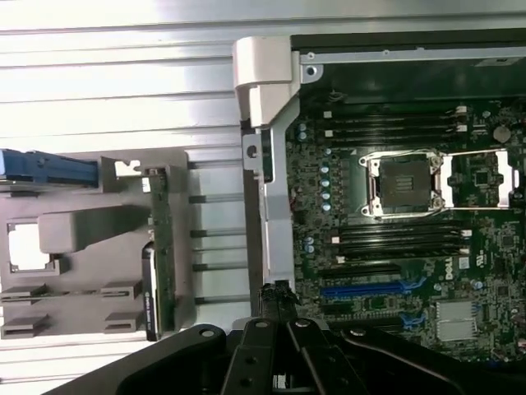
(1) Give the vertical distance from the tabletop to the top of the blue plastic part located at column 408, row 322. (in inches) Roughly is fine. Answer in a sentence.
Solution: The top of the blue plastic part located at column 408, row 322 is 1 inch above the tabletop.
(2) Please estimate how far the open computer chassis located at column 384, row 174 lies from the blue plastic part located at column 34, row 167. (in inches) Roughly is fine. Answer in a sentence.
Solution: The Euclidean distance from the open computer chassis located at column 384, row 174 to the blue plastic part located at column 34, row 167 measures 13 inches.
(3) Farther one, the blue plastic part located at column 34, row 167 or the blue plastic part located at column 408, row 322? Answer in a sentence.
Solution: Comparing the blue plastic part located at column 34, row 167 with the blue plastic part located at column 408, row 322, the object at greater depth is the blue plastic part located at column 408, row 322.
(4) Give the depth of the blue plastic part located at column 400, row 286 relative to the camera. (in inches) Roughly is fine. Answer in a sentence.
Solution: The scene depth at the blue plastic part located at column 400, row 286 is 14 inches.
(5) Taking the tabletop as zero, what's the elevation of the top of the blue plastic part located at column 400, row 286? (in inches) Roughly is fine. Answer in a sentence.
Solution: The top of the blue plastic part located at column 400, row 286 is 1 inch above the tabletop.
